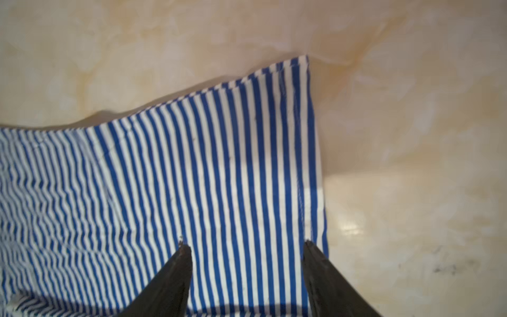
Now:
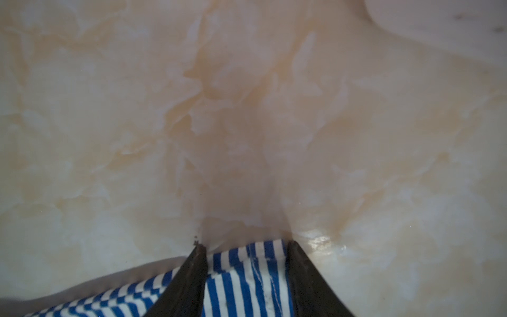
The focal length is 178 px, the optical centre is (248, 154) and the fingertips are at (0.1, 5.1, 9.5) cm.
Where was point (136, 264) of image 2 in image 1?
[190, 84]
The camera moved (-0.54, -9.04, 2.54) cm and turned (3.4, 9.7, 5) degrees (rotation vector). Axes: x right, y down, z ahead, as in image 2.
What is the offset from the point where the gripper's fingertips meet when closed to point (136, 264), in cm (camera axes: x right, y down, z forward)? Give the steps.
Match in image 1: (190, 84)
Lens distortion: small, but non-square pixels can throw off triangulation
Estimated depth ≈ 9.7 cm
Right of the camera ≈ -6.1 cm
Down from the camera ≈ 5.6 cm
Offset = (right, down, depth) - fingertips = (-6.1, 5.6, 9.7) - (0.1, 5.1, 9.5) = (-6.2, 0.5, 0.2) cm
Would the fingertips close on that exact spot? no
